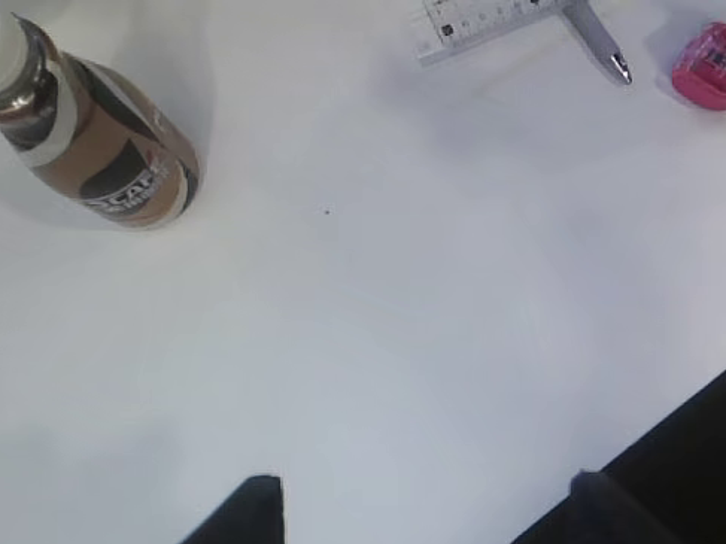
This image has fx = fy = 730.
The distance separating the ruler near 447,29 from the fingertips is 340 millimeters.
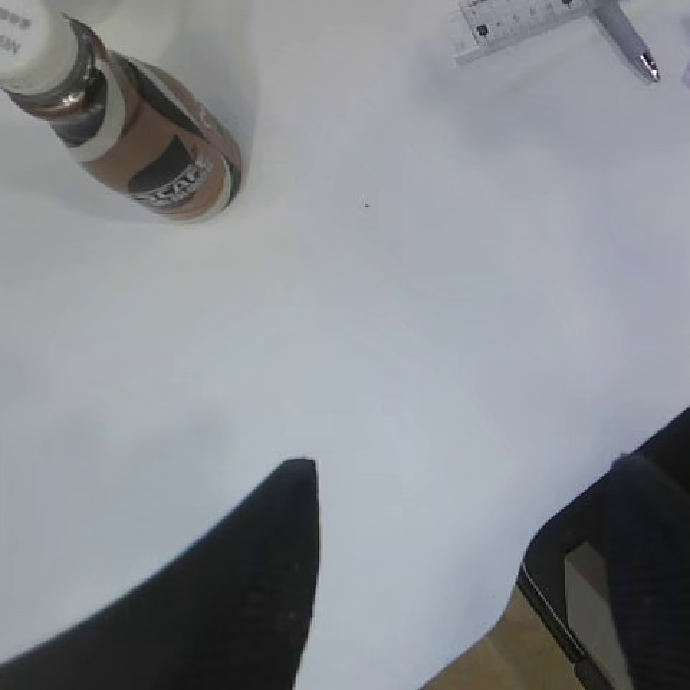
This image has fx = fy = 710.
The distance separating the ruler near 488,28 from the fingertips is 339 millimeters.
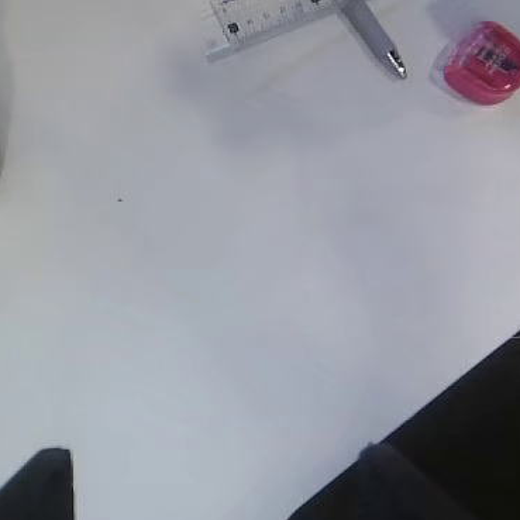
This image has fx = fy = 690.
The distance separating the ruler near 238,23 from the fingertips is 340 millimeters.
